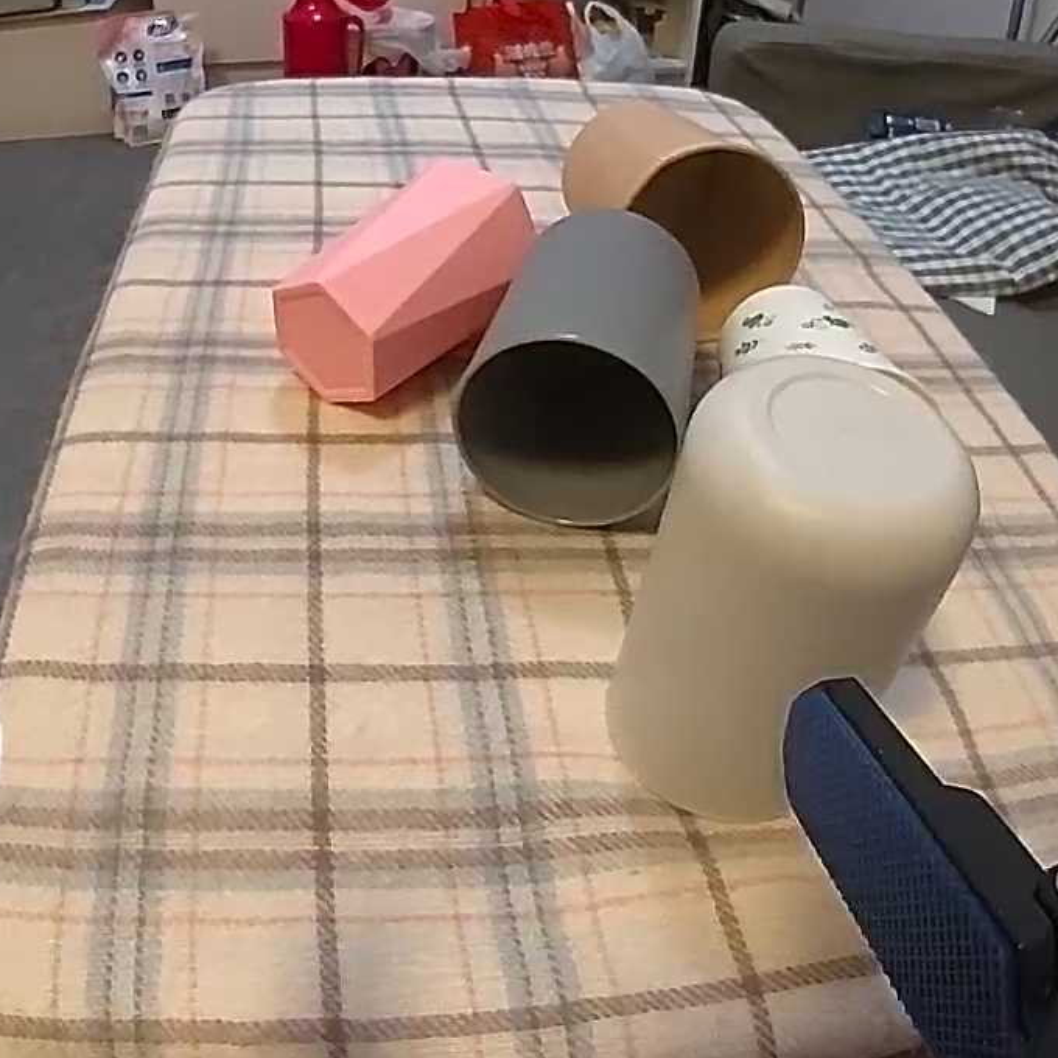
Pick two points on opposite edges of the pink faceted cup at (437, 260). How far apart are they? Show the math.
True span ≈ 11.0 cm
Opposite edges: (298, 373), (522, 193)
Span in pixels = √((522 - 298)² + (373 - 193)²) = 287 px
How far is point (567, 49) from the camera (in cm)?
181.3
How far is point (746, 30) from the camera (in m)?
1.055
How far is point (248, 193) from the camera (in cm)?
48.6
